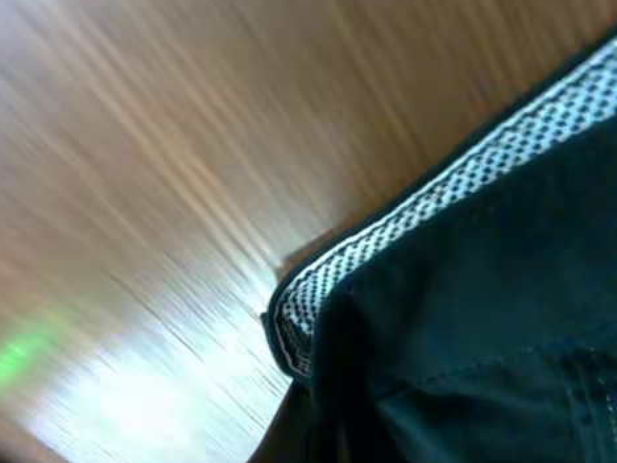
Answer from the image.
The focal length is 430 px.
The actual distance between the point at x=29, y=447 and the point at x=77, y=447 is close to 1.9 cm.
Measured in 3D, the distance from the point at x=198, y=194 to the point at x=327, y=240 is 2.6 cm.
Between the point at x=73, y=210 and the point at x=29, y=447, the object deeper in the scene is the point at x=29, y=447.
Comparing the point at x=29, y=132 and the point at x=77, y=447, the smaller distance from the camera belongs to the point at x=29, y=132.
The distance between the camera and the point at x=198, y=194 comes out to 8.1 cm.
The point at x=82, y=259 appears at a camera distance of 9.5 cm.
